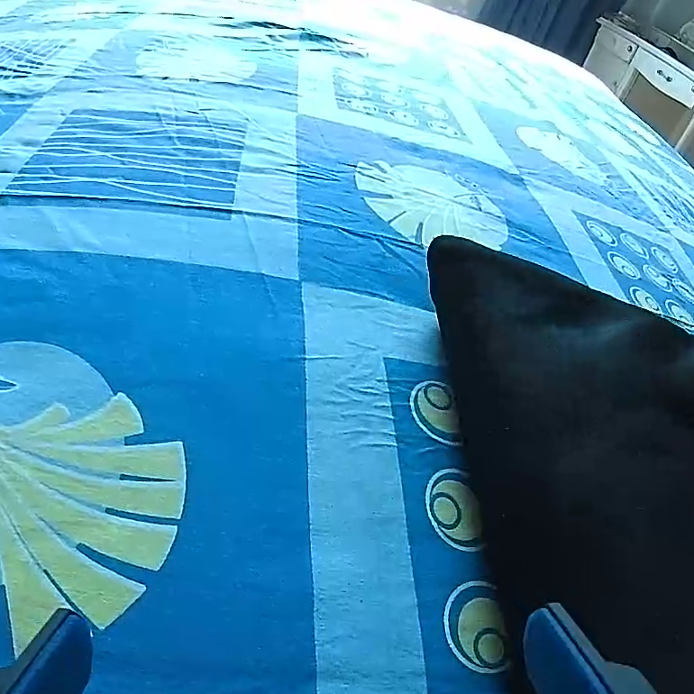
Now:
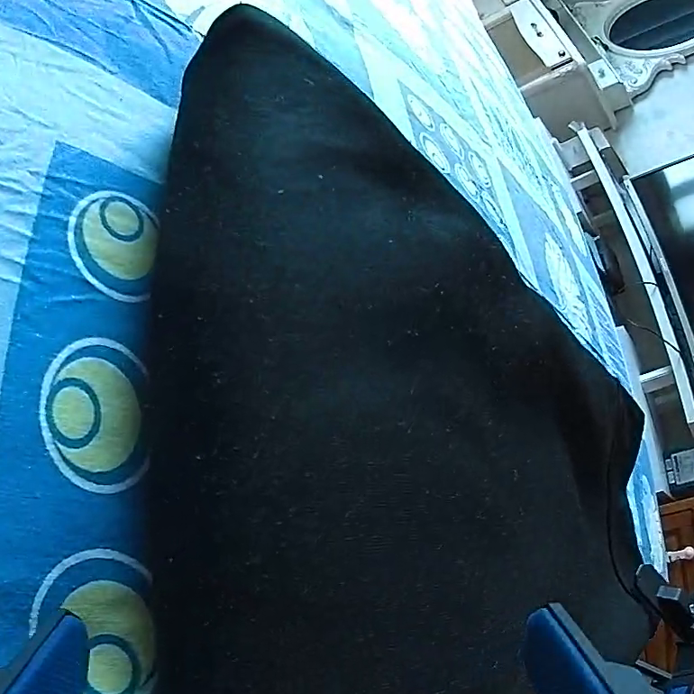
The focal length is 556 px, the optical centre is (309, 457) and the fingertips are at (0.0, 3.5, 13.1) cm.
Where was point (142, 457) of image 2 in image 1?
[488, 530]
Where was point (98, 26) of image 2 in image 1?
[368, 268]
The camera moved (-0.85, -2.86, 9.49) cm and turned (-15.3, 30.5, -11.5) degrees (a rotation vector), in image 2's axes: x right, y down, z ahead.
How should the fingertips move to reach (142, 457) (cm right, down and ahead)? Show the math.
In image 1: (488, 530)
Lens distortion: too large to triangulate
Depth by eye ~ 13.0 cm
Right of the camera = (x - centre x) * depth / focal length = (142 - 309) * 13.0 / 556 = -3.9 cm
Down from the camera = (y - centre y) * depth / focal length = (457 - 457) * 13.0 / 556 = 0.0 cm
Offset = (right, down, depth) - fingertips = (-3.9, 0.0, 13.0) - (0.0, 3.5, 13.1) = (-3.9, -3.5, -0.1) cm
Would closing now pinch that exact spot? no
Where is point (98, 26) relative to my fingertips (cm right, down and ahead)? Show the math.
In image 1: (368, 268)
Lens distortion: too large to triangulate
Depth by eye ~ 14.1 cm
Right of the camera ~ -7.4 cm
Down from the camera ~ -15.2 cm
Offset = (right, down, depth) - fingertips = (-7.4, -15.2, 14.1) - (0.0, 3.5, 13.1) = (-7.4, -18.7, 1.0) cm
Would closing now pinch that exact spot? no
